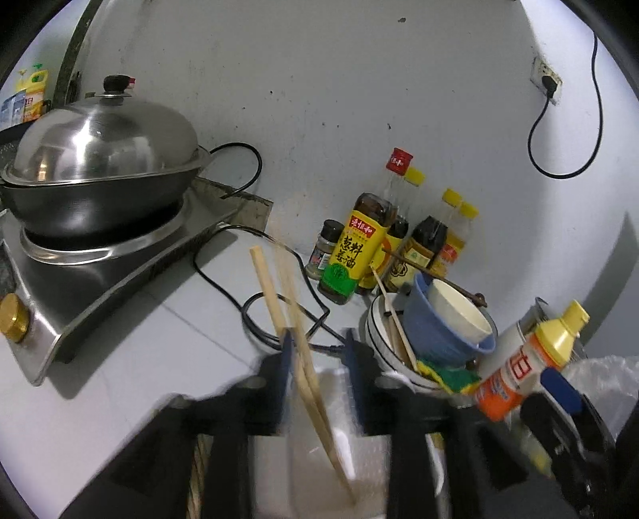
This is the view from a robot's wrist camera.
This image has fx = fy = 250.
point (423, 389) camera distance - 10.8 inches
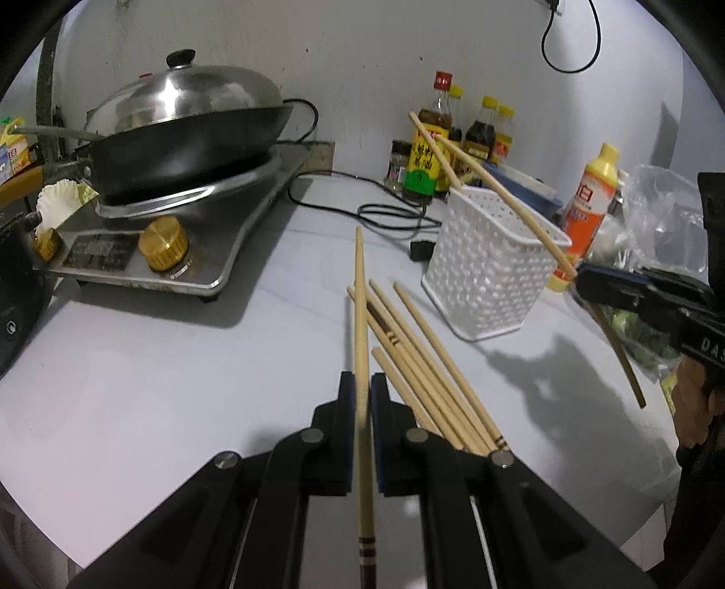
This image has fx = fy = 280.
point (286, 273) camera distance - 11.7 inches
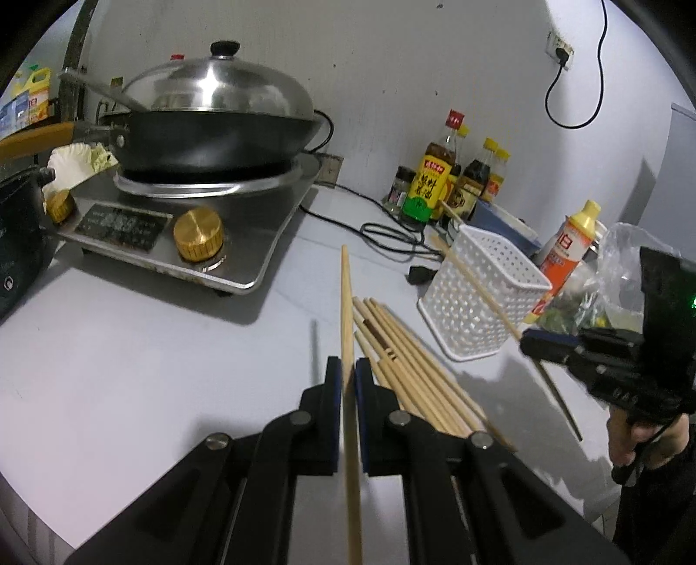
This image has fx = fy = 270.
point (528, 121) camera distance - 17.4 inches
